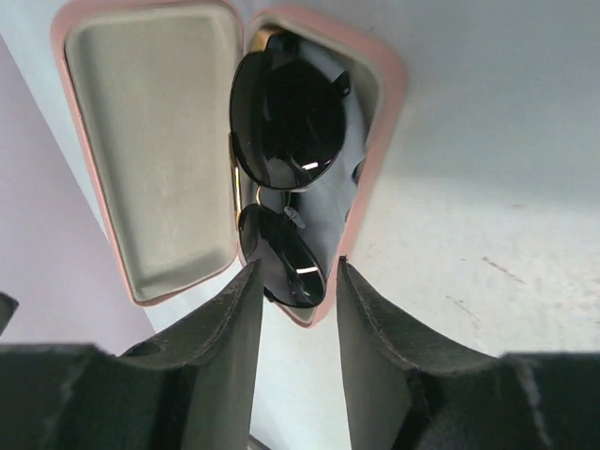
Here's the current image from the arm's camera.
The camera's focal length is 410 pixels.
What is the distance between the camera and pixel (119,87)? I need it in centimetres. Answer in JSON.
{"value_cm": 16.0}
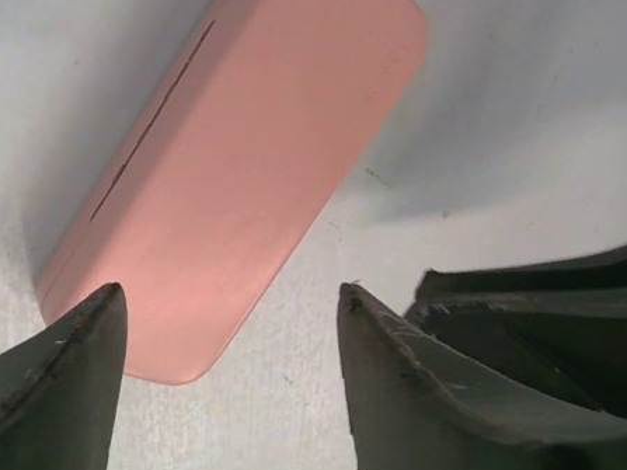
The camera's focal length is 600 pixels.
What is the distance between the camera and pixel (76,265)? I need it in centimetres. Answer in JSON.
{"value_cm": 19.2}
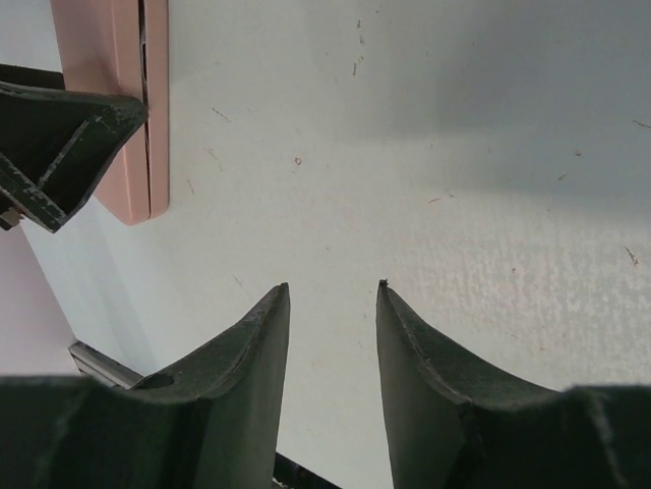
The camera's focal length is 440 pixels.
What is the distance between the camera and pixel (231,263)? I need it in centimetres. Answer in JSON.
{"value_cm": 29.6}
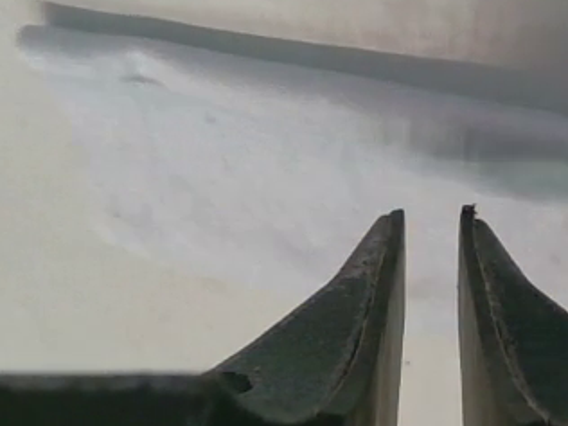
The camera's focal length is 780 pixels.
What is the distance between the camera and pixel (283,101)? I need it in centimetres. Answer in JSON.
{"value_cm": 17.2}
